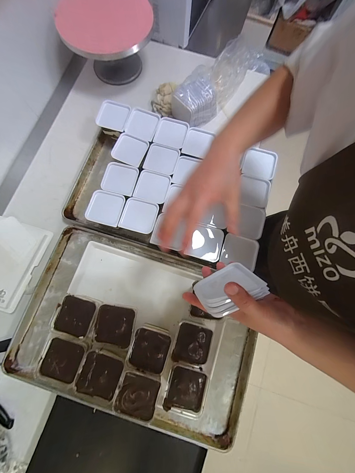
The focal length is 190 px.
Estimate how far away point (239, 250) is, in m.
0.497
